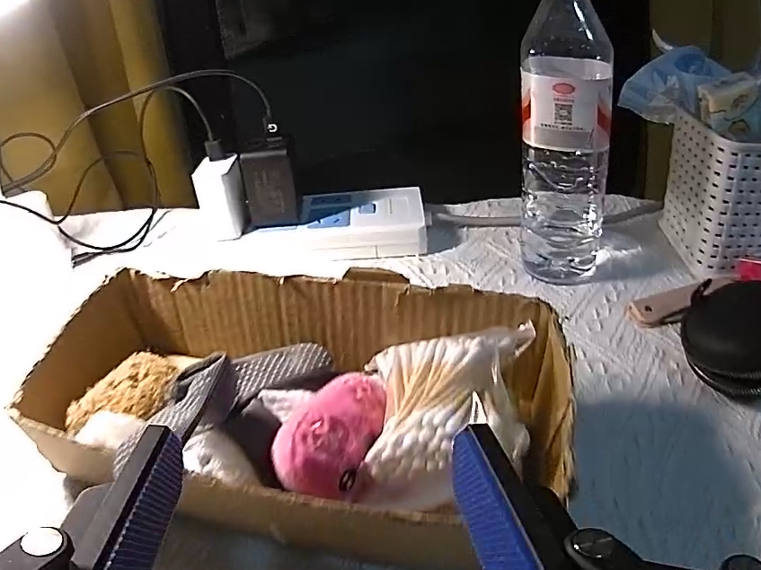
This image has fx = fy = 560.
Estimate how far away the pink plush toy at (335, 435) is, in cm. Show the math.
Physical span ≈ 3.5 cm
Opposite edges: (292, 415), (368, 450)
Span in the image = √((368 − 292)² + (450 − 415)²) = 84 px
Depth = focal length × physical span ÷ span in the image = 560 × 3.5 ÷ 84 = 23.3 cm
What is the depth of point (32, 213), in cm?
43.7
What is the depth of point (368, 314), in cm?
29.8
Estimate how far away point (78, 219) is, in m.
0.548
